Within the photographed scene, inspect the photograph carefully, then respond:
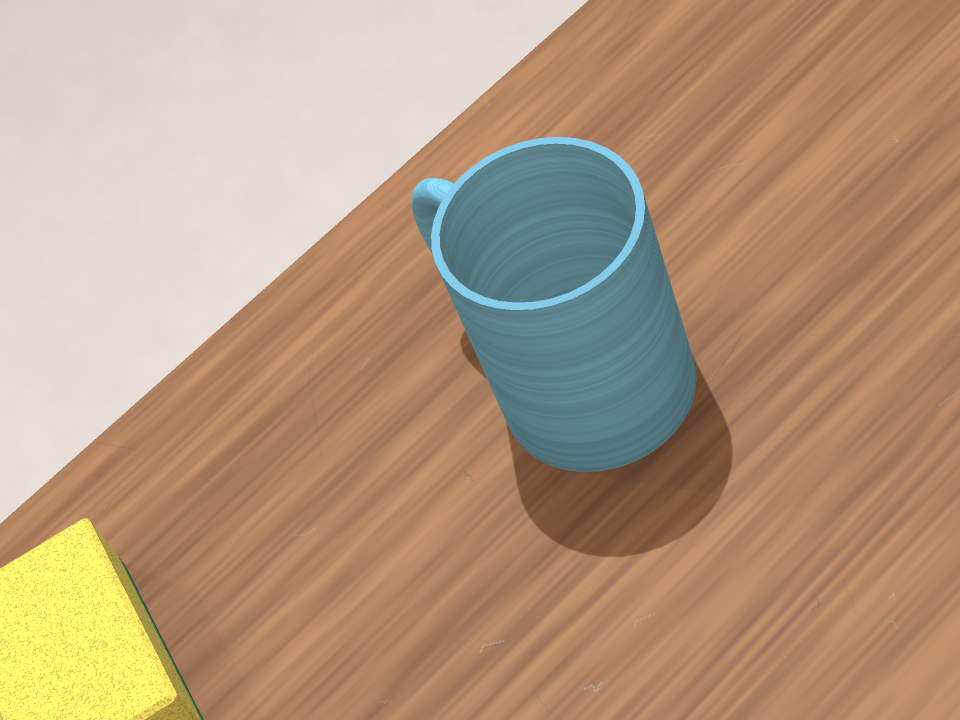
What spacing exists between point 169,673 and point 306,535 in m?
0.080

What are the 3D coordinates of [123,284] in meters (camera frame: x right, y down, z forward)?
(-0.346, -0.073, 1.970)

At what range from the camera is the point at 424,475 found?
2.468 ft

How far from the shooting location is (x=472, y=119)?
33.48 inches

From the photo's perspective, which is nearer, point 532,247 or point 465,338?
point 532,247

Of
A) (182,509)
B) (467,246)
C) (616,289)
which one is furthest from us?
(182,509)

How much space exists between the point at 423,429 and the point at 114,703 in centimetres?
15.7

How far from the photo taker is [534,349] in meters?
0.674

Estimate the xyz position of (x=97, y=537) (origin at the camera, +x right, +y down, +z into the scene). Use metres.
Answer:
(-0.138, 0.064, 0.732)

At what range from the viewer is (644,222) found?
66.6cm

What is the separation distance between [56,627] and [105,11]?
1594mm

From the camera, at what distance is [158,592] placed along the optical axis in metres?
0.753

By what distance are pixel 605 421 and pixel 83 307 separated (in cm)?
133.0

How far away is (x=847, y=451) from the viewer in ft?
2.335

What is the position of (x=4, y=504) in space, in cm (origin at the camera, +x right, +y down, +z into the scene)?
(-43.4, 13.2, 185.0)

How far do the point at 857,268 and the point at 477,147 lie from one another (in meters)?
0.174

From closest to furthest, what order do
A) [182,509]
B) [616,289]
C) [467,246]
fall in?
[616,289] → [467,246] → [182,509]

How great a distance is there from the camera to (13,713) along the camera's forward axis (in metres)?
0.696

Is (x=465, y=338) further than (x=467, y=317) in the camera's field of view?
Yes

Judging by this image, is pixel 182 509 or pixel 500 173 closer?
pixel 500 173

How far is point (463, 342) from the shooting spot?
2.571 feet

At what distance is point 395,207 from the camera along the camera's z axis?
2.733 ft

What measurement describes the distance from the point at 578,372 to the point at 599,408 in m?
0.024
